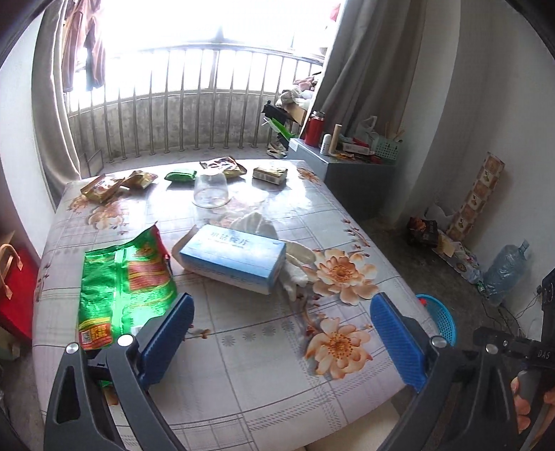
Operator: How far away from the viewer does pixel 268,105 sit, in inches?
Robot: 58.4 inches
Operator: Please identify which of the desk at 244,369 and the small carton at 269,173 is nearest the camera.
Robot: The desk
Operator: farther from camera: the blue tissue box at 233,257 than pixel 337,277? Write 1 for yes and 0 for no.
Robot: 0
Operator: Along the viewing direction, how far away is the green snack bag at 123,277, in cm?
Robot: 24.3 centimeters
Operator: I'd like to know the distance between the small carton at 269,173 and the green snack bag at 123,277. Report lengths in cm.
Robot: 38.1 centimeters
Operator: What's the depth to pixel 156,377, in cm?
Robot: 5.6 centimeters
